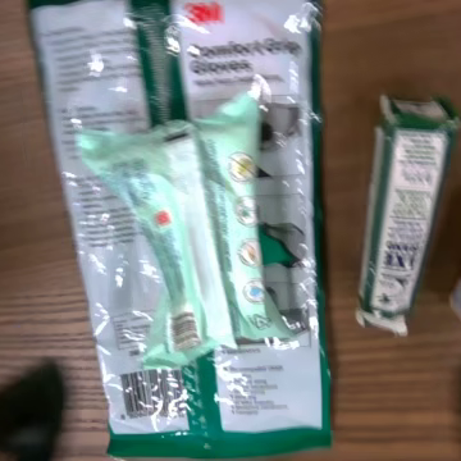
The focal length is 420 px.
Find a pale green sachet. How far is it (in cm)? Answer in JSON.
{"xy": [145, 164], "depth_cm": 17.4}
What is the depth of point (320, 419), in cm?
24.9
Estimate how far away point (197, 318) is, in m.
0.195
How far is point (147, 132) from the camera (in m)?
0.188
